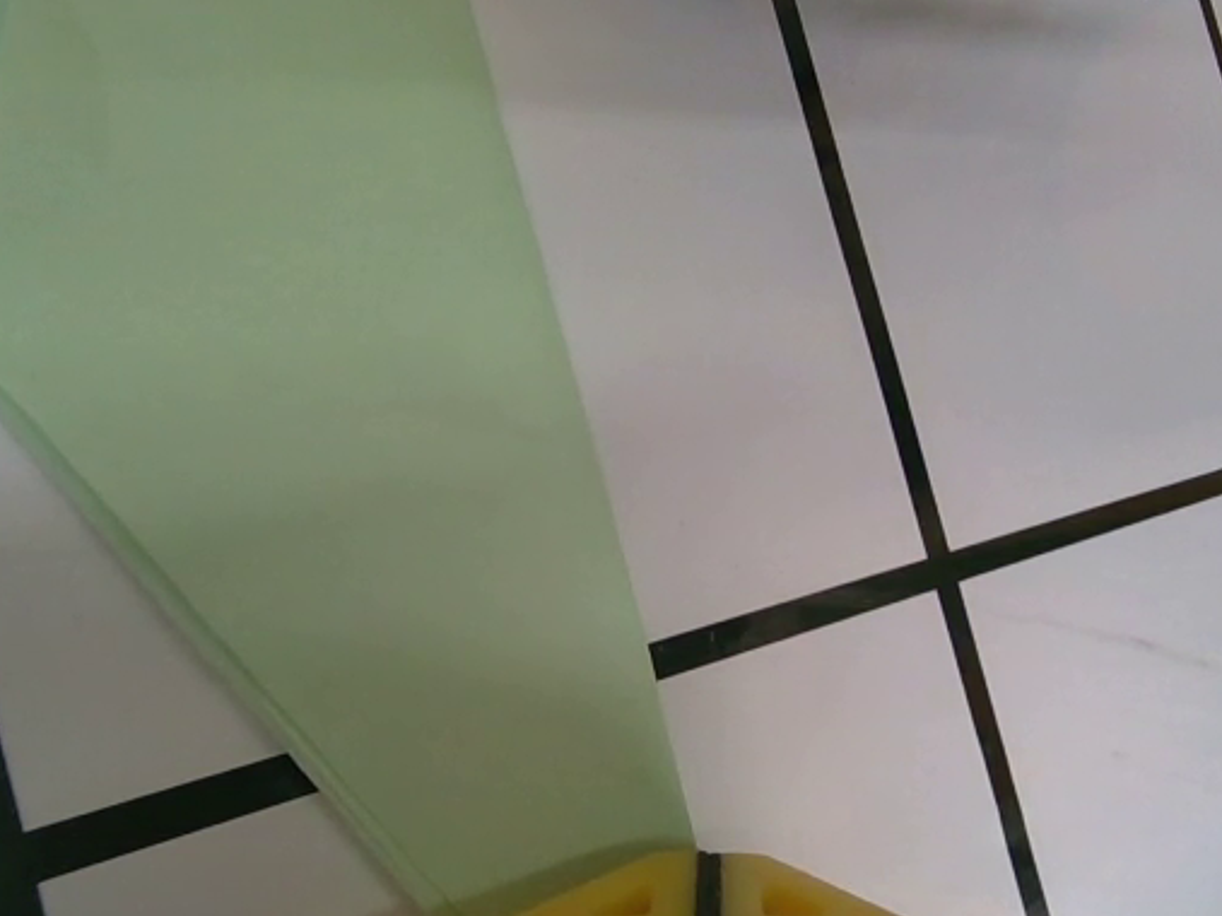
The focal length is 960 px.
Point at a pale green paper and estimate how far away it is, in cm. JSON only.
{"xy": [244, 283], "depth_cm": 8.5}
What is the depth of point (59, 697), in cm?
7.5
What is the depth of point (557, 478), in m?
0.098
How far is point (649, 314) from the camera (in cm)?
10.5
